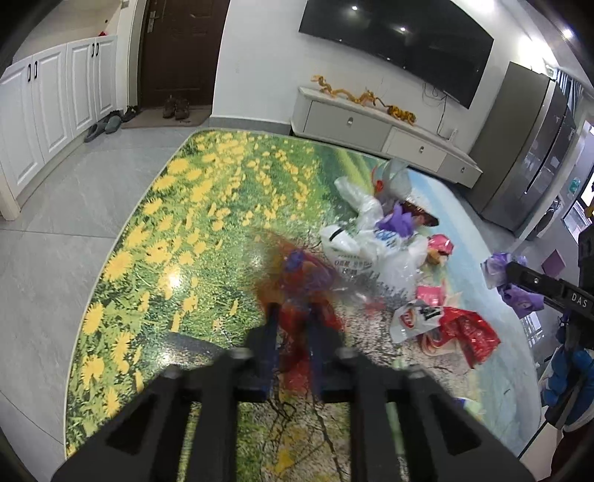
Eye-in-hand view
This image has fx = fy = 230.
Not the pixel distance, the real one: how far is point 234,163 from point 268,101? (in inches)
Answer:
56.8 in
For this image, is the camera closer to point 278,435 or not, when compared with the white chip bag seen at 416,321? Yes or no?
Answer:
yes
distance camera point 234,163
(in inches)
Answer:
11.9 in
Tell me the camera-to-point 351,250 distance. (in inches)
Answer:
7.7 in
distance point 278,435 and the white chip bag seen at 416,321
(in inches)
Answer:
5.5 in
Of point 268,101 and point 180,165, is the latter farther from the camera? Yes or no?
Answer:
no
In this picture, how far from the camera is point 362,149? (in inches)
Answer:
56.6 in
